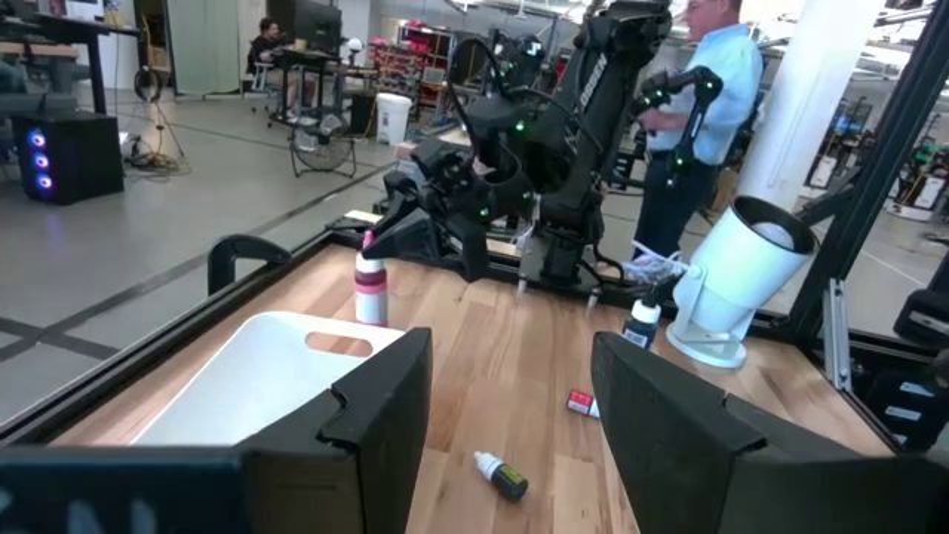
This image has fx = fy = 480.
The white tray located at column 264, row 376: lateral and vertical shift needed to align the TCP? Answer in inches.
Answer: 6.3 left, 5.0 down
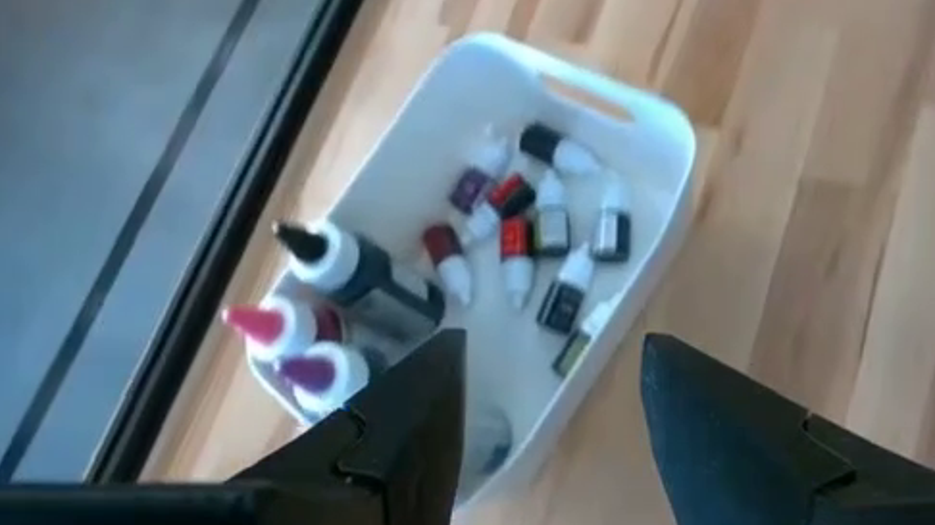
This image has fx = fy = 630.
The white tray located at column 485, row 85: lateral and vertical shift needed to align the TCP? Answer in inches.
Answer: 0.9 left, 1.1 up
